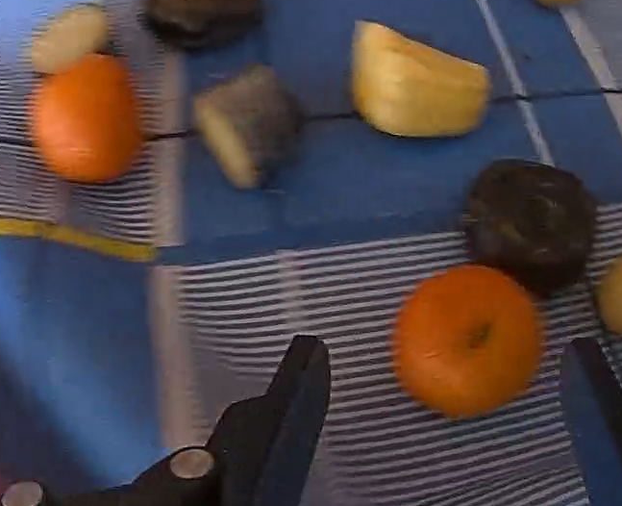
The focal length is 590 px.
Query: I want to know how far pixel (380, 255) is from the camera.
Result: 7.3 in.
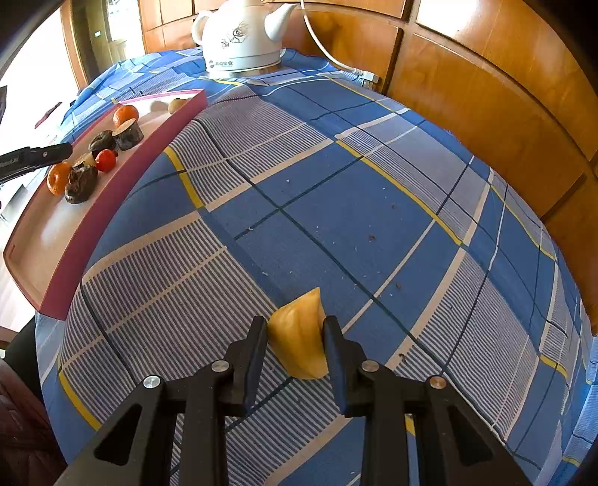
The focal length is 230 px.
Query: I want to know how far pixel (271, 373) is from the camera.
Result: 4.8 in.
